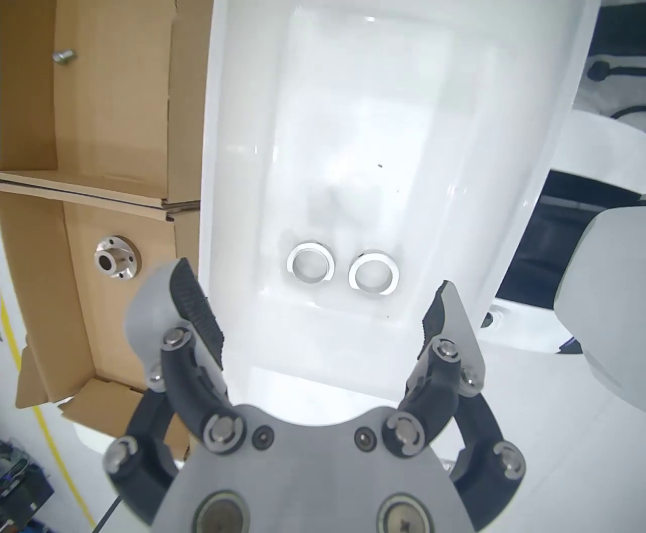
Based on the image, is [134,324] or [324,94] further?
[324,94]

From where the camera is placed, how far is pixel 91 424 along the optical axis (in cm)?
31.0

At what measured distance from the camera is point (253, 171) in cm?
23.5

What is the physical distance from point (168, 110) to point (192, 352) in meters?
0.18

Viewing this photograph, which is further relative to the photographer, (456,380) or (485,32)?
(485,32)

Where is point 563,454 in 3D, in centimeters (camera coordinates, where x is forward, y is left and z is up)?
(108.6, -128.4, -95.3)

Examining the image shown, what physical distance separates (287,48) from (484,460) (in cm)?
28.8

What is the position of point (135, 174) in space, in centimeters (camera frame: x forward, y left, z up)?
(25.4, 19.6, 10.4)

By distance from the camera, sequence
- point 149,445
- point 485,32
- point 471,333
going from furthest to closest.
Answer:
point 485,32 > point 471,333 > point 149,445

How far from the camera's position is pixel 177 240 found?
20.4 cm

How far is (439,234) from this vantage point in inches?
9.07

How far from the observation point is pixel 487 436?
66 mm

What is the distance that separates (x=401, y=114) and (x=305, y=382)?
311mm

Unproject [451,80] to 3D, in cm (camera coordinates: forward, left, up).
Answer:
(18.9, -11.3, 15.7)

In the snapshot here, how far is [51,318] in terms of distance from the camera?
0.974ft

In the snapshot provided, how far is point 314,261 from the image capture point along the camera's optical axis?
9.99 inches

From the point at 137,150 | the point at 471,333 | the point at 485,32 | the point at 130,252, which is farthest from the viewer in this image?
the point at 130,252

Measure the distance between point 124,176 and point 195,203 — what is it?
0.11m

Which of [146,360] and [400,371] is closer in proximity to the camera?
[146,360]

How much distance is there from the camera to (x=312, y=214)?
24.0 centimetres

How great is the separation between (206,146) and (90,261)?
0.23 meters

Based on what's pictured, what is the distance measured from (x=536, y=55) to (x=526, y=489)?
2.06m

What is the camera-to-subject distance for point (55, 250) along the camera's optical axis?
0.933 ft
